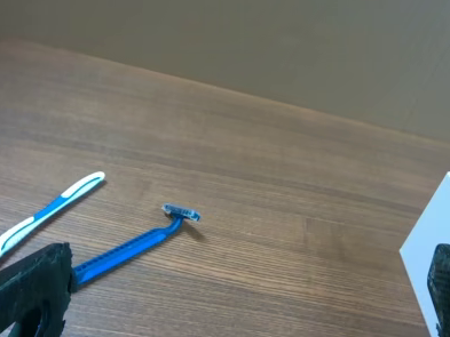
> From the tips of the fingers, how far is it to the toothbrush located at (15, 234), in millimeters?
259 millimetres
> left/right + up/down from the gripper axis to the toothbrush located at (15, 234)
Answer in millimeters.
179 millimetres to the left; 119 millimetres down
